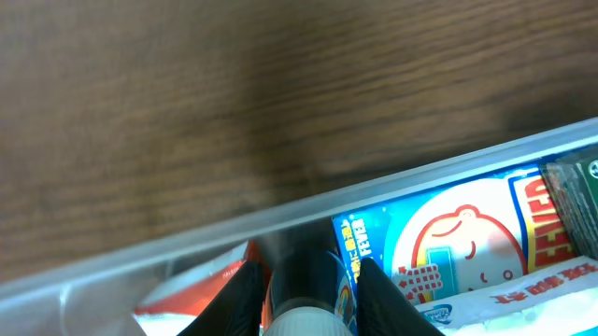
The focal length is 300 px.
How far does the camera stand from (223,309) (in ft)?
0.208

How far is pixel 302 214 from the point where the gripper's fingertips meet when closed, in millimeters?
94

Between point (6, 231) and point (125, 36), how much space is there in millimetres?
149

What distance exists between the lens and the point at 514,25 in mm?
185

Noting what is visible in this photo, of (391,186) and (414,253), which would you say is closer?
(414,253)

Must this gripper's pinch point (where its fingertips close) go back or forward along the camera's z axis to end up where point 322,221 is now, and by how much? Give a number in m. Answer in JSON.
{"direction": "forward", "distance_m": 0.093}

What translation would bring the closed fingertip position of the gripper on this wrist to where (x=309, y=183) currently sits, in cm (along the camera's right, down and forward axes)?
(0.6, -2.4, 9.4)

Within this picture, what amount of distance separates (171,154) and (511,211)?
199mm

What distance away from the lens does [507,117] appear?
0.606 ft

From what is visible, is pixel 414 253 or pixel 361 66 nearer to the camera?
pixel 414 253

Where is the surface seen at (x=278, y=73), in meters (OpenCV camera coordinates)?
(-0.014, -0.060, 0.190)

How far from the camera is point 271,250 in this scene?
19.0 centimetres

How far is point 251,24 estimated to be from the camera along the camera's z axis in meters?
0.190

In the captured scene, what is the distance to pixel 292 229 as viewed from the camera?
18.9 centimetres

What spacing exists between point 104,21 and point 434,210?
23.4cm

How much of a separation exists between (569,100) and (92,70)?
30.0 cm

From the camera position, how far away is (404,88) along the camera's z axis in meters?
0.187

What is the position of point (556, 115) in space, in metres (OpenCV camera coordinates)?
(0.156, -0.033, 0.184)

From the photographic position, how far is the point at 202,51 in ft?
0.628

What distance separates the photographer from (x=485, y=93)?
0.608 ft

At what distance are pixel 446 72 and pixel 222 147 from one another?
0.146m

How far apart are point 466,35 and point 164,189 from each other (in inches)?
8.35

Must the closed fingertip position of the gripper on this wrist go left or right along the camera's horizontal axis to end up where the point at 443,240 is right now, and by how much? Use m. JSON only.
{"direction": "right", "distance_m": 0.077}

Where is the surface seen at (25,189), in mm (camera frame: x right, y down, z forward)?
(-180, 14, 196)

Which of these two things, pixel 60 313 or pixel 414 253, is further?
pixel 60 313
